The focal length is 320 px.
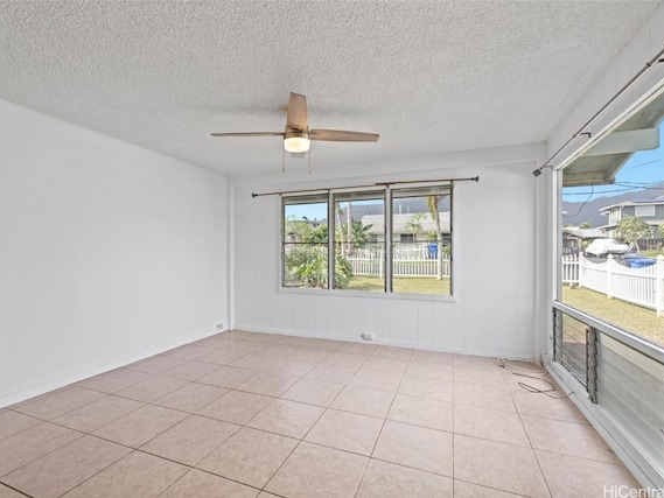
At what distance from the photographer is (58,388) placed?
9.81ft

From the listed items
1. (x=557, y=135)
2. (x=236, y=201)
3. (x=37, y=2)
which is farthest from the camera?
(x=236, y=201)

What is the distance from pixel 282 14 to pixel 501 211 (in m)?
3.38

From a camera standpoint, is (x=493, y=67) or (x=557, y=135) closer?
(x=493, y=67)

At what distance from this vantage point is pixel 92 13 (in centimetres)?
169

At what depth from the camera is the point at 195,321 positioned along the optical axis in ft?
15.5

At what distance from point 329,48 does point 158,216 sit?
320 centimetres

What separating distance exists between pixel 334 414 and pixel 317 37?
2713 mm

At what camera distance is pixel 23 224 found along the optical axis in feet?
9.05

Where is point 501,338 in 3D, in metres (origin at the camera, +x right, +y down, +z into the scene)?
(2.09, 1.11, 3.99)

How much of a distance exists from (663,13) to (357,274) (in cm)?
373

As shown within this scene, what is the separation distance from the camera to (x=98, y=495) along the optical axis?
1.71 m

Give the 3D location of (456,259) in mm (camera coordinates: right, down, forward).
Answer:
(1624, 137, 4180)

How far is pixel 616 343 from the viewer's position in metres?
2.29

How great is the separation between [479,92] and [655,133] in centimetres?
116

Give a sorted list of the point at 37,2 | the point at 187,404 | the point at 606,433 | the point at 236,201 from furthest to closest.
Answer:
the point at 236,201, the point at 187,404, the point at 606,433, the point at 37,2

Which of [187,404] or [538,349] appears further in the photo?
[538,349]

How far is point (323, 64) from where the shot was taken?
7.14ft

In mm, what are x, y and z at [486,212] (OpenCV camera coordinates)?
(1946, -458, 4066)

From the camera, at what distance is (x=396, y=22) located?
70.9 inches

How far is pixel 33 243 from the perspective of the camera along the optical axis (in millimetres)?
2829

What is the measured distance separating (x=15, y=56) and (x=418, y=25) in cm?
258
